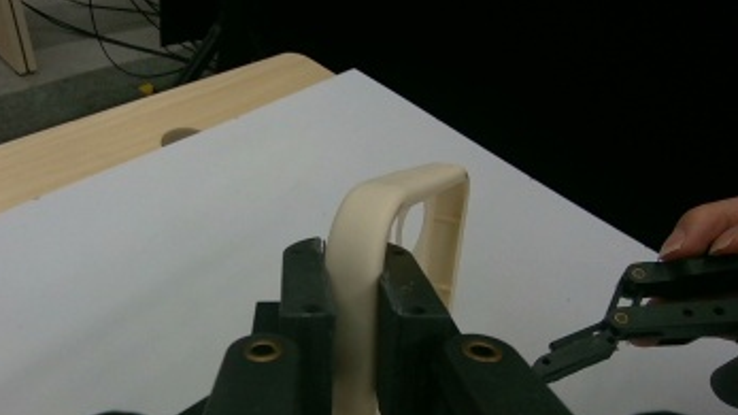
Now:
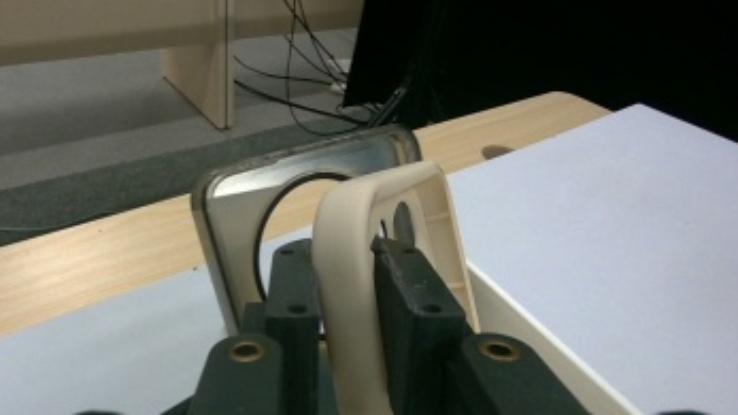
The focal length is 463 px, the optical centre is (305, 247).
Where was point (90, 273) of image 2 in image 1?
out of view
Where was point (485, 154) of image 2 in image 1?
[165, 139]
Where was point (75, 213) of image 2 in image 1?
out of view
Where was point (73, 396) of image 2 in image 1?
out of view
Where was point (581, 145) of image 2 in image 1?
[266, 125]
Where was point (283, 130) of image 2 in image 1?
[99, 74]
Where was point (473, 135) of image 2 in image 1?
[163, 115]
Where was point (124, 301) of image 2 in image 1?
out of view
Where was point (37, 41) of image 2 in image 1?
out of view
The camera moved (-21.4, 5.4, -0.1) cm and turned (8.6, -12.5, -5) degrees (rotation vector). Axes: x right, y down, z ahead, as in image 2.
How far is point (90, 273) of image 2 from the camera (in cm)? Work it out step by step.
In image 1: out of view, so can't triangulate
Depth by eye ≈ 29.6 cm
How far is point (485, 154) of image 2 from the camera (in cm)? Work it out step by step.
In image 1: (165, 139)
Lens distortion: small
Corrected for the turn = (165, 139) rotated by (-8.6, 12.5, 5) degrees = (278, 206)
Disparity in x = 278 - 485 = -207 px
Pixels from centre = 278 - 305 = -27 px
Depth = (focal length · move right - pixels from centre · move ahead) / disparity = (463 · (-21.4) - (-27) · (-0.1)) / (-207) = (-9908.2 - 2.7) / (-207) = -9910.9 / (-207) = 47.9 cm
